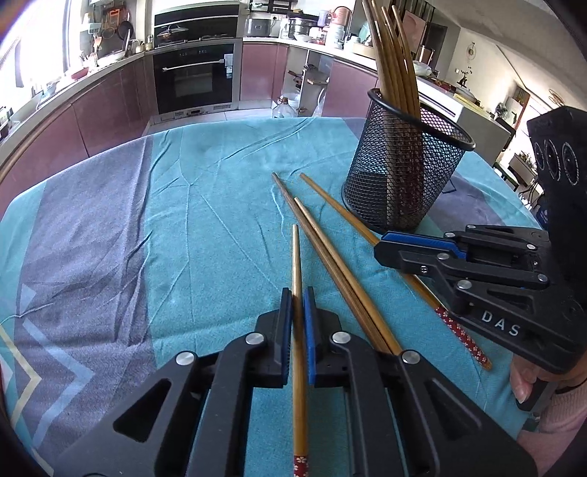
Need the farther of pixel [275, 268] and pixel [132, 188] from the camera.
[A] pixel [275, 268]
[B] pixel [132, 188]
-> B
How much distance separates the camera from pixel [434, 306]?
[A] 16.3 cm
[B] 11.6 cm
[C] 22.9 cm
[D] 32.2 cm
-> B
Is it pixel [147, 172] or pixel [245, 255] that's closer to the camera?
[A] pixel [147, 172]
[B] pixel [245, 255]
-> B
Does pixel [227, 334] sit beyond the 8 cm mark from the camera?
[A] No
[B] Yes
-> B
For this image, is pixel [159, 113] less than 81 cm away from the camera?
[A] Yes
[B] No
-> B
